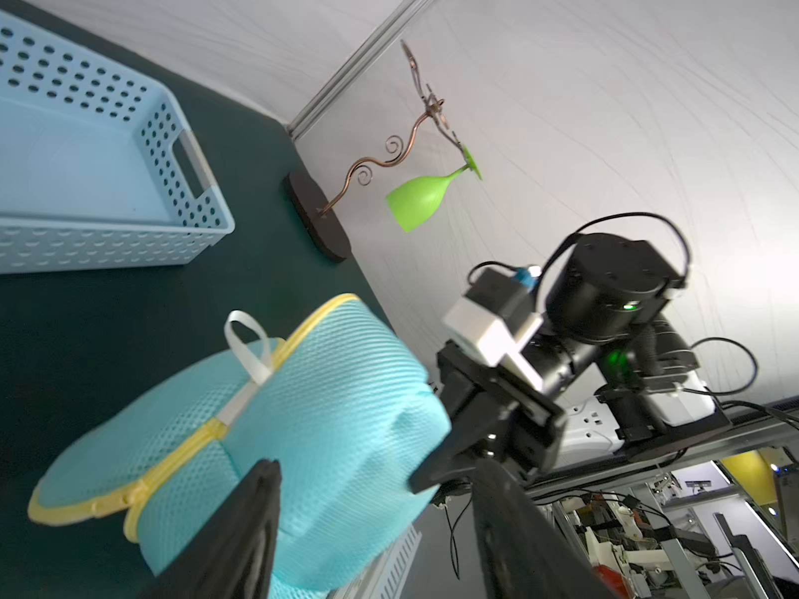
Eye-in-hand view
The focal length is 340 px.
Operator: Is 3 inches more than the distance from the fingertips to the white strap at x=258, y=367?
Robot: No
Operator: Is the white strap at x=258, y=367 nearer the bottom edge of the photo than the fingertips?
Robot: No
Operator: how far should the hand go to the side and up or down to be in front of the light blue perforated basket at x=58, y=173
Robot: 12.8 inches left and 1.3 inches up
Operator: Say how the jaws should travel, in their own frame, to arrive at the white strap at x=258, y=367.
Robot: 2.5 inches left, 1.1 inches down and 3.2 inches forward
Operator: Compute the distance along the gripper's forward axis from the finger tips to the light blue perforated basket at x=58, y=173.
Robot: Around 11.6 inches
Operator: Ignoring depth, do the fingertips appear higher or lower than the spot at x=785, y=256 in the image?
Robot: Lower
